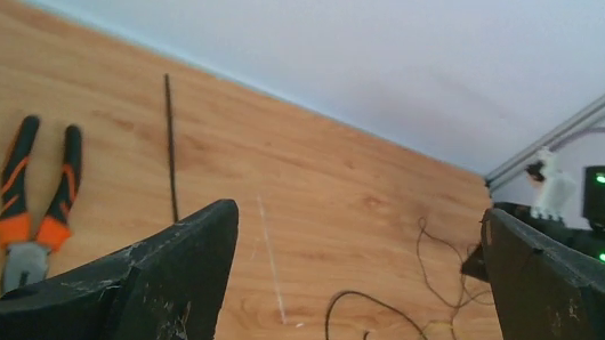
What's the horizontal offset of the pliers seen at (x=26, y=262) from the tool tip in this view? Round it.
27 cm to the left

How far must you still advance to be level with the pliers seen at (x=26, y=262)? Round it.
8 cm

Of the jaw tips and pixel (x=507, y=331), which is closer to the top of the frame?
the jaw tips

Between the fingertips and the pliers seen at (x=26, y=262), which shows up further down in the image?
the pliers seen at (x=26, y=262)

